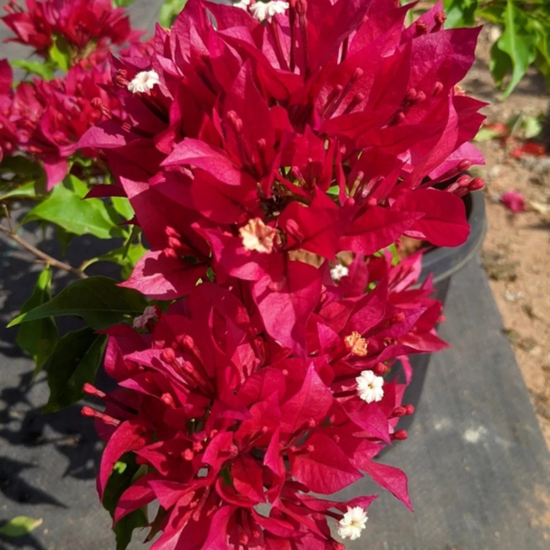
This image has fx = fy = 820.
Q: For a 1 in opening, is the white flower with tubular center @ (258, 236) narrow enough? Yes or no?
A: yes
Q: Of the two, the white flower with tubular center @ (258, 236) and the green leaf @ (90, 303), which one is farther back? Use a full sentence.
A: Seen from the camera, of the white flower with tubular center @ (258, 236) and the green leaf @ (90, 303) the further one is the green leaf.
